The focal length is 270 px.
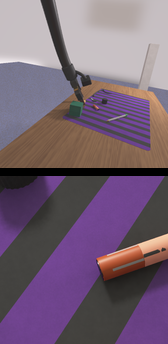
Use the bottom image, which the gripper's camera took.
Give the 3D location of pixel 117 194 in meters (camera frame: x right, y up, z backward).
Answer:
(0.018, 0.034, -0.143)

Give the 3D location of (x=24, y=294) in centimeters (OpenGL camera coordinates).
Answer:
(-2.7, -1.6, -12.5)

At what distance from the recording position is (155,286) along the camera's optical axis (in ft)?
0.386

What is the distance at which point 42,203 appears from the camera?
0.482 feet

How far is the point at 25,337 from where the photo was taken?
0.379 ft

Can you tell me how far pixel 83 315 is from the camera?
116mm

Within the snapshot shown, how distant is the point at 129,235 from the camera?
131mm

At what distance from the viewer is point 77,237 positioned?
13.5cm

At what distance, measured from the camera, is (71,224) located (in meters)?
0.138

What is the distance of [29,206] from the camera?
0.147 m

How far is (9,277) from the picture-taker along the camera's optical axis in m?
0.130
